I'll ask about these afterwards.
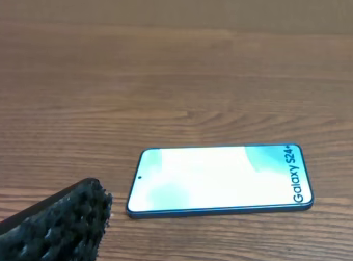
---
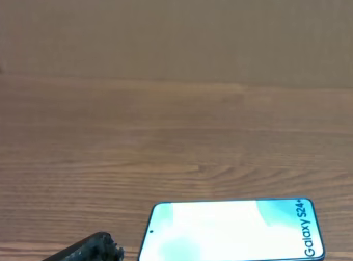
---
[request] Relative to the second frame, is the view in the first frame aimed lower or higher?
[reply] lower
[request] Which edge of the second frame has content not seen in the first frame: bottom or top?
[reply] top
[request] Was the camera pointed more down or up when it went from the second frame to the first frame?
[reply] down
